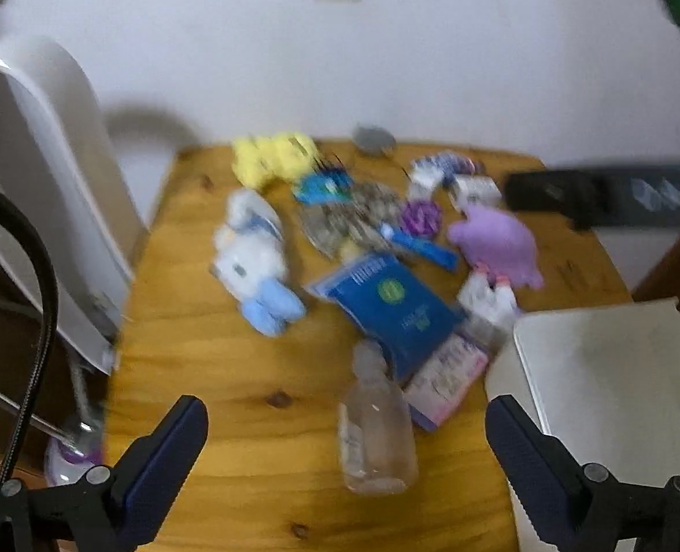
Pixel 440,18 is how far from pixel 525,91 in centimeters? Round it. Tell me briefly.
distance from pixel 525,91 to pixel 440,18 is roughly 22 centimeters
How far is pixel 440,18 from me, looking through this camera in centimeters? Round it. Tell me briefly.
In this image, the depth of pixel 440,18 is roughly 44 centimeters.
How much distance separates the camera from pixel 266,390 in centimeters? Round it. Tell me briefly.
Relative to the camera, pixel 266,390 sits at a depth of 30 centimeters.
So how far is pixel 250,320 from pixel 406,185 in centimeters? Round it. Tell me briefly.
In the real scene, pixel 250,320 and pixel 406,185 are separated by 32 centimeters, point to point.
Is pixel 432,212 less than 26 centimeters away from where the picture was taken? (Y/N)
N
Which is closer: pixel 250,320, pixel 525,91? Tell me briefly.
Between pixel 525,91 and pixel 250,320, the nearer to the camera turns out to be pixel 250,320.
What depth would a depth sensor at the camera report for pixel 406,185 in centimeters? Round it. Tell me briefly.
The distance from the camera to pixel 406,185 is 52 centimeters.
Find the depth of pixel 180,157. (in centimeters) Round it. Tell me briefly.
The distance from the camera to pixel 180,157 is 53 centimeters.
